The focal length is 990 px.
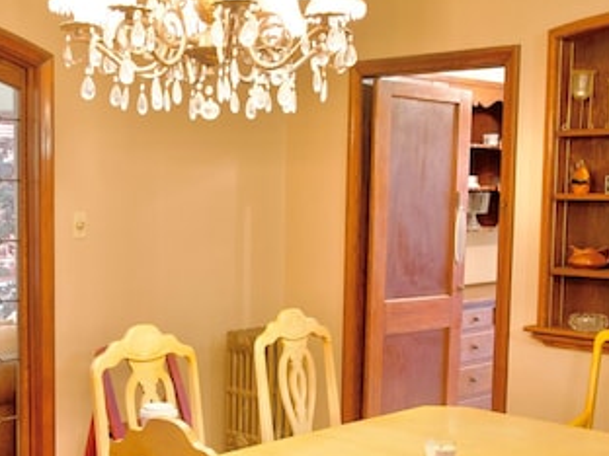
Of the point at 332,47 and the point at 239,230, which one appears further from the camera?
the point at 239,230

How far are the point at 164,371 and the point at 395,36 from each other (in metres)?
2.30

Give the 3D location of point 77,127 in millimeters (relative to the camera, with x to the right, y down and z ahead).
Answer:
(-973, -432, 4213)

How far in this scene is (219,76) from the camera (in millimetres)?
2759

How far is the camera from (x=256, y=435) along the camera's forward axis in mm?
4812

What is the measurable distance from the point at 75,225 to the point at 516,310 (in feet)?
6.26

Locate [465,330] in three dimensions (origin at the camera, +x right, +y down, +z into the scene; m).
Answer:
(0.99, 0.64, 6.29)

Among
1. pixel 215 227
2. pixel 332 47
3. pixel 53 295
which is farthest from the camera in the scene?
pixel 215 227

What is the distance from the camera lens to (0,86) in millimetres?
4029

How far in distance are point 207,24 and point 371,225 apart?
2.32 metres

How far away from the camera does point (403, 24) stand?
15.3 ft

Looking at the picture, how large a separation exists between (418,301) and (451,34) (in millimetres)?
1382

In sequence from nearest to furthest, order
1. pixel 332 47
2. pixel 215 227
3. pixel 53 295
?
1. pixel 332 47
2. pixel 53 295
3. pixel 215 227

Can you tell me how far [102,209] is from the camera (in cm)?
432

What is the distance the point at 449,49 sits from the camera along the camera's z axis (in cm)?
449

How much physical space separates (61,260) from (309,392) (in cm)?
126

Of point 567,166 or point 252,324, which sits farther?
point 252,324

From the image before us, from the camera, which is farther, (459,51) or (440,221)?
(440,221)

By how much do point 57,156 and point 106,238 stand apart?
0.44 m

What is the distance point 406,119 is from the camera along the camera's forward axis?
16.6 feet

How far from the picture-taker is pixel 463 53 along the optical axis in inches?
175

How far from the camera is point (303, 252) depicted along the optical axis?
5.07m

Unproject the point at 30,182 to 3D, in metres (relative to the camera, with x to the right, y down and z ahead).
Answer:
(-1.14, -0.19, 4.08)
